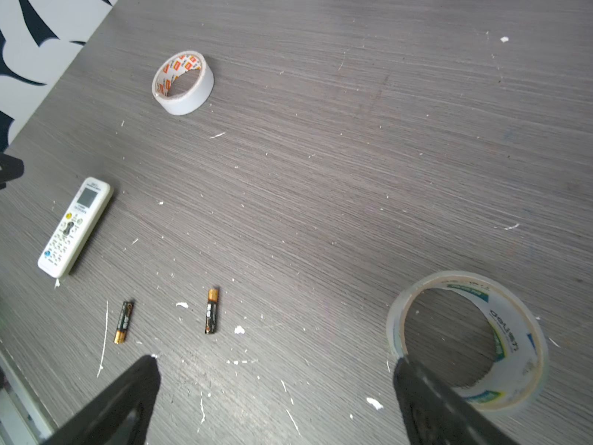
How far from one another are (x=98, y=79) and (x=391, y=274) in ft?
1.93

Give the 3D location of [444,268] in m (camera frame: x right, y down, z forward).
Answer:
(0.134, 0.040, 0.240)

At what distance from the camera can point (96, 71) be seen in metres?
0.46

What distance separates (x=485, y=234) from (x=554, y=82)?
6.82 inches

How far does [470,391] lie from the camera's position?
0.642 ft

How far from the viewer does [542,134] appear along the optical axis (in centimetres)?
26.4

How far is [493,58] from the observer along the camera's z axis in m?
0.30

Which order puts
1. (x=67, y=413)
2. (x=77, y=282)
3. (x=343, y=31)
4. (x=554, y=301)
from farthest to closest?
1. (x=343, y=31)
2. (x=77, y=282)
3. (x=67, y=413)
4. (x=554, y=301)

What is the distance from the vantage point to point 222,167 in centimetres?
32.6

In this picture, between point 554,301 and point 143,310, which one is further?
point 143,310

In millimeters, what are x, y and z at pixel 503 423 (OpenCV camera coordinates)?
(153, 140, 198)

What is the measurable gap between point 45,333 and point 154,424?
0.20 m

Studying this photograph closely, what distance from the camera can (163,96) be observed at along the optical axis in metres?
0.36

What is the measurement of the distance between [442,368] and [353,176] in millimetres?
185

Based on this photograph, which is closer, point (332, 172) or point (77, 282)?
point (332, 172)

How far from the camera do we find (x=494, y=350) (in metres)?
0.21

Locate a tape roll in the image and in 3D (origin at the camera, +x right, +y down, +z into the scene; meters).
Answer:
(508, 338), at (0.156, 0.080, 0.196)

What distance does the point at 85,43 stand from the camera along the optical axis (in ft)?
1.63
